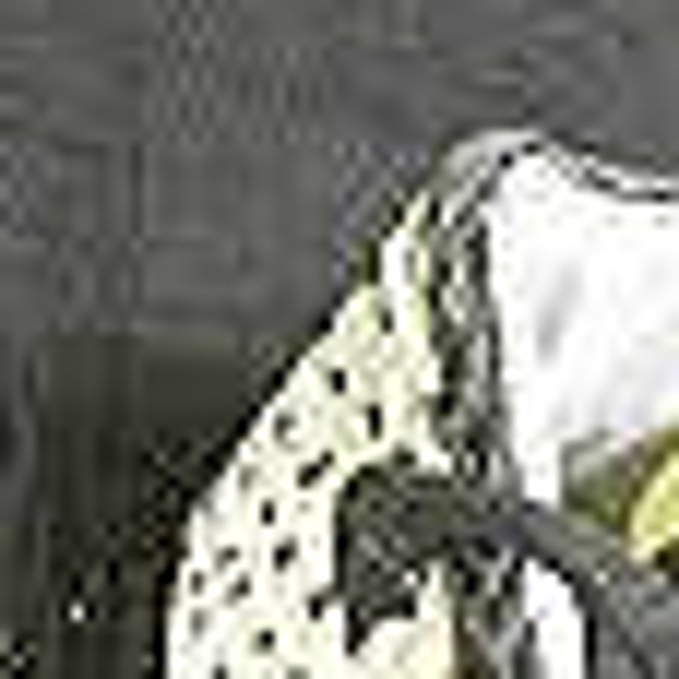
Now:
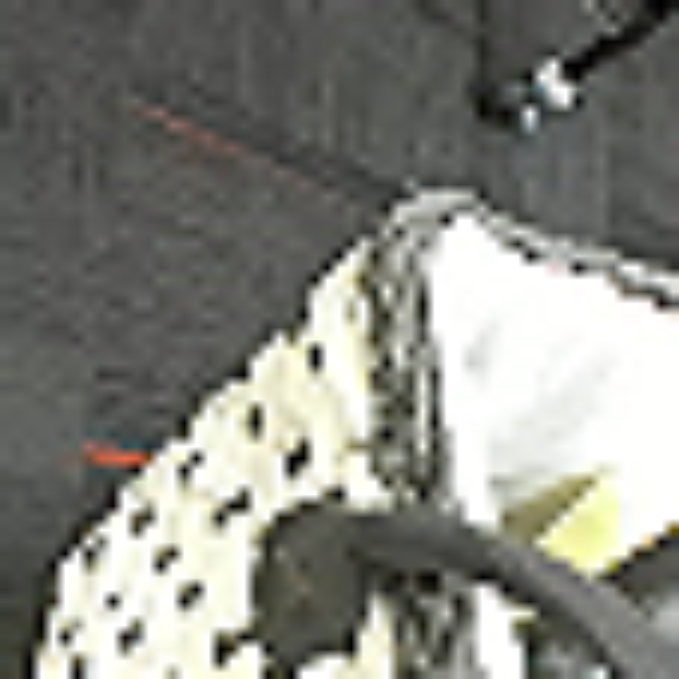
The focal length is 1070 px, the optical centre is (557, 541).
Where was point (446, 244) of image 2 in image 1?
[509, 189]
